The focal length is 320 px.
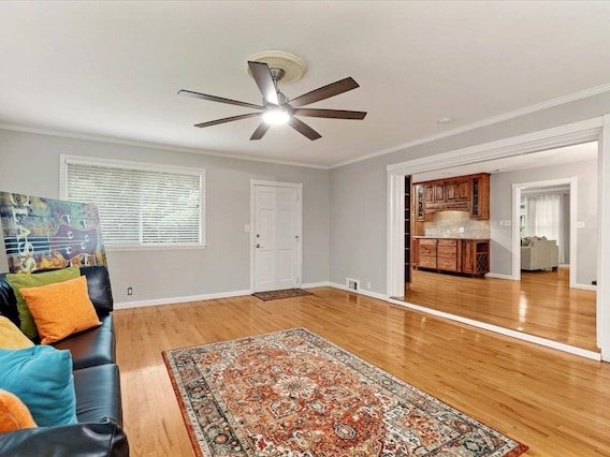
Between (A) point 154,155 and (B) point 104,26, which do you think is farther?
(A) point 154,155

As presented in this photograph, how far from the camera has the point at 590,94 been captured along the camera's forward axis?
300 centimetres

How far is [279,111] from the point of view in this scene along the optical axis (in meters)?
2.42

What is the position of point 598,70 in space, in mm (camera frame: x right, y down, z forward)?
(2400, -1295, 2625)

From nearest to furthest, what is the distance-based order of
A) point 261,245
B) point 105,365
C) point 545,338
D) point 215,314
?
point 105,365
point 545,338
point 215,314
point 261,245

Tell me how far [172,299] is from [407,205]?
4458mm

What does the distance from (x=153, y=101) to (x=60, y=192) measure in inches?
86.0

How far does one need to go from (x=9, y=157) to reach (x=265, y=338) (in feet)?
13.0

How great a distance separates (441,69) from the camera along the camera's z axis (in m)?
2.58

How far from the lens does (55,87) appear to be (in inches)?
113

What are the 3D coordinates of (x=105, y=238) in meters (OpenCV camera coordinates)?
(-2.87, 0.15, 4.51)

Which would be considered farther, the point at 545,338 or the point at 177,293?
the point at 177,293

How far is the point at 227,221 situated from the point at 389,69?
12.2ft

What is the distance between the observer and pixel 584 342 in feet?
10.7

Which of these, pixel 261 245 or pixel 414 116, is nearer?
pixel 414 116

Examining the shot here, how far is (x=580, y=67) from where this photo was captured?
2.57 m

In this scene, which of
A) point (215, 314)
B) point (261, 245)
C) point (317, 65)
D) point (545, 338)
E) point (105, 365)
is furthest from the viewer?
point (261, 245)

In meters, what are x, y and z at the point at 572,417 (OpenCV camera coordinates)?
(1.72, 1.22, 2.06)

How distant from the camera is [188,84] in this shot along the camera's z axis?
9.21 ft

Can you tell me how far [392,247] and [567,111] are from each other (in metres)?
2.74

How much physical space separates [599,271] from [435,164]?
2157 mm

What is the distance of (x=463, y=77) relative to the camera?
273 cm

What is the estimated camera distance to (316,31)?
2062 millimetres
